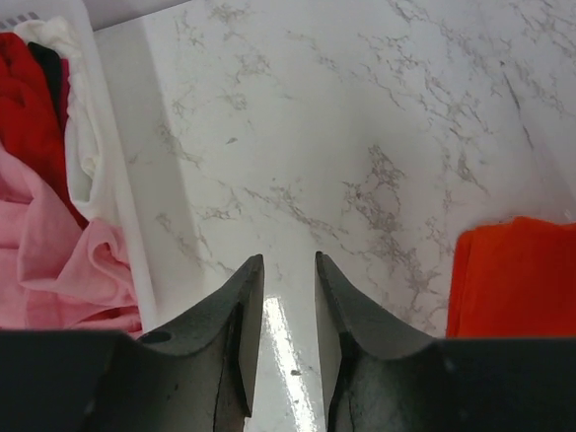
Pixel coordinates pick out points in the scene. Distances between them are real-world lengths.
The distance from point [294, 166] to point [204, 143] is 101 mm.
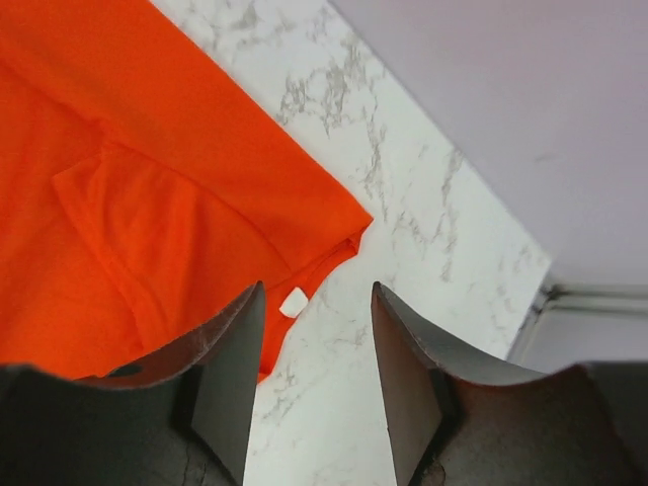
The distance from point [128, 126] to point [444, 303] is 343 mm.
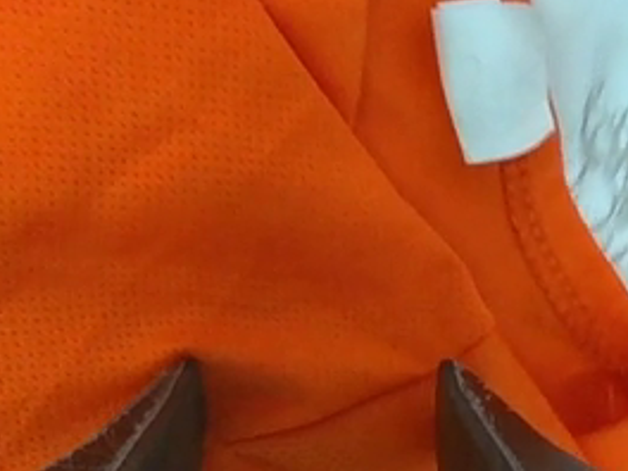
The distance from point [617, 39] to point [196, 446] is 102 mm.
